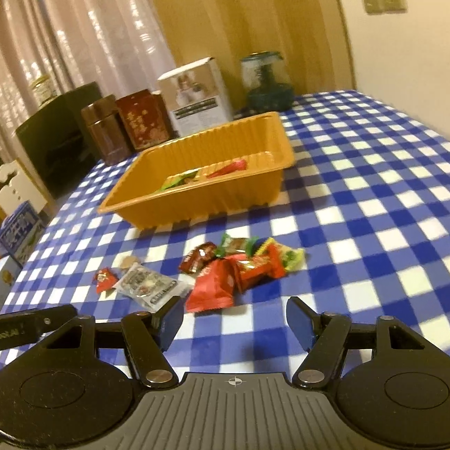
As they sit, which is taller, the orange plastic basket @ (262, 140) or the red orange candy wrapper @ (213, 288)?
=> orange plastic basket
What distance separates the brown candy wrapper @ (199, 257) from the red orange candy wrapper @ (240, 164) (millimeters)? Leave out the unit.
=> 122
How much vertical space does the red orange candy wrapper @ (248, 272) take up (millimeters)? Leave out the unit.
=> 19
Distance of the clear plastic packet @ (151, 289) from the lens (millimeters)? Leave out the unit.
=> 251
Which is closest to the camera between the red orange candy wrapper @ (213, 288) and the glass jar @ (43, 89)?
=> red orange candy wrapper
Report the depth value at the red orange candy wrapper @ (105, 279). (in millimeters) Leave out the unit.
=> 291
